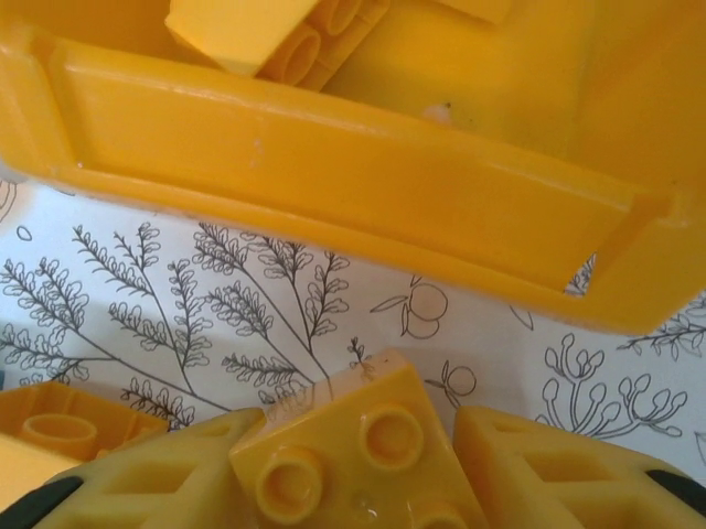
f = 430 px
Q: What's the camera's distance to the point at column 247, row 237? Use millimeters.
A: around 107 millimeters
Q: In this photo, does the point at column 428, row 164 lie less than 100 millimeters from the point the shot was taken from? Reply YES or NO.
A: YES
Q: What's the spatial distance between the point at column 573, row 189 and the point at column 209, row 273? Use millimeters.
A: around 82 millimeters
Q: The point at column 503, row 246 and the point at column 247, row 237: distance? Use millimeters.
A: around 64 millimeters
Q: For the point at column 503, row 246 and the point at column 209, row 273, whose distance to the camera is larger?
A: the point at column 209, row 273
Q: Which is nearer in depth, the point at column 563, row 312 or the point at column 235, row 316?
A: the point at column 563, row 312
